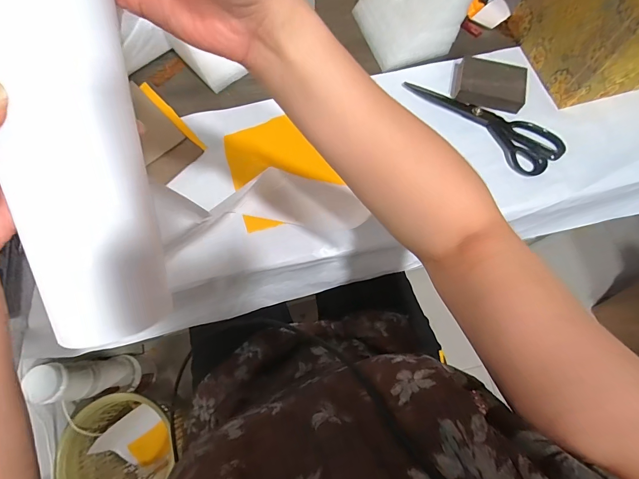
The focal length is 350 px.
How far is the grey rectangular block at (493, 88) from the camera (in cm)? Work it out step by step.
Endpoints: (452, 75), (526, 91)
True size ≈ 11.6 cm
Size in pixels = √((526 − 452)² + (91 − 75)²) = 76 px
Distance = focal length × true size ÷ size in pixels = 350 × 11.6 ÷ 76 = 53.4 cm
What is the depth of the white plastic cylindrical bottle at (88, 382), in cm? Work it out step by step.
Endpoints: (21, 387), (141, 372)
True size ≈ 29.3 cm
Size in pixels = √((141 − 21)² + (387 − 372)²) = 121 px
Distance = focal length × true size ÷ size in pixels = 350 × 29.3 ÷ 121 = 84.8 cm
